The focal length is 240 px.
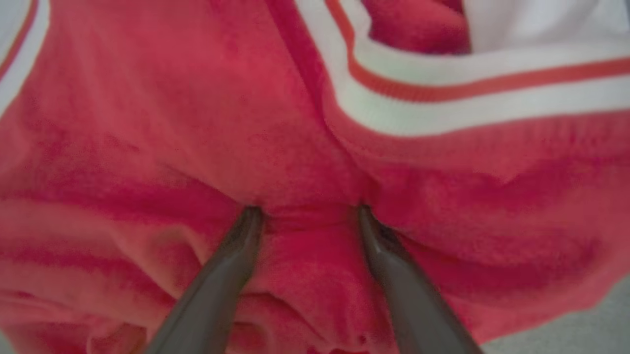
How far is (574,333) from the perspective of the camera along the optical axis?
0.346 feet

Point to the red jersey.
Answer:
[172,123]
